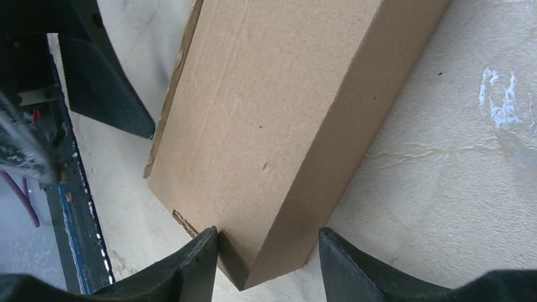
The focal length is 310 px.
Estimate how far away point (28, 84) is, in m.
0.202
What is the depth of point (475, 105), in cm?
12.7
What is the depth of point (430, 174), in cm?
13.8
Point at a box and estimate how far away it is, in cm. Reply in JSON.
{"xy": [294, 66], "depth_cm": 12.0}
